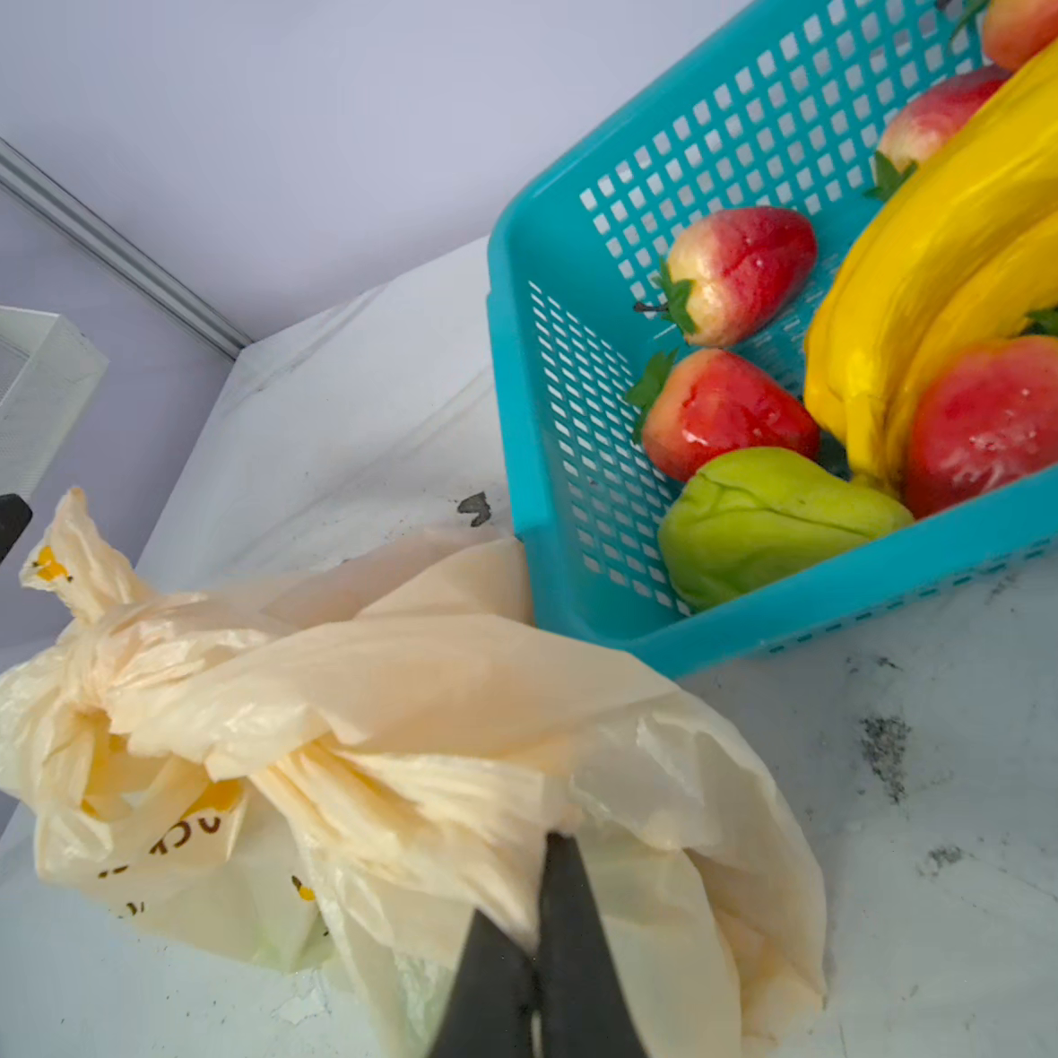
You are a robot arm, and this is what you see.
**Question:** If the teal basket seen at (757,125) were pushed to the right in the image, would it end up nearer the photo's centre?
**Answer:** no

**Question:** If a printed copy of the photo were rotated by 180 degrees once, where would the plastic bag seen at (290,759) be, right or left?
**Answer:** right

